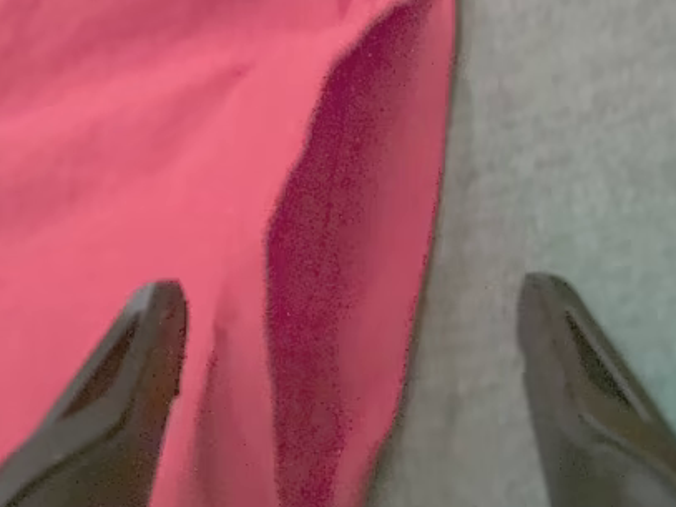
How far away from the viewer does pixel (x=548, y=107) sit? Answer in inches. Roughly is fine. Its depth is about 5 inches.
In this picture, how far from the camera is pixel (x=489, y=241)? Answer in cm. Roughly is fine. 11 centimeters, roughly.
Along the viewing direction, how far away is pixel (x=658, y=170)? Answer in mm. Roughly 109 millimeters from the viewpoint.
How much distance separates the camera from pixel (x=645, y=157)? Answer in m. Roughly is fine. It's about 0.11 meters away.
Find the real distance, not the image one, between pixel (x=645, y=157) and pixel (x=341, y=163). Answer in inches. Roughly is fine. I'd say 2 inches.
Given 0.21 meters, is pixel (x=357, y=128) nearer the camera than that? yes
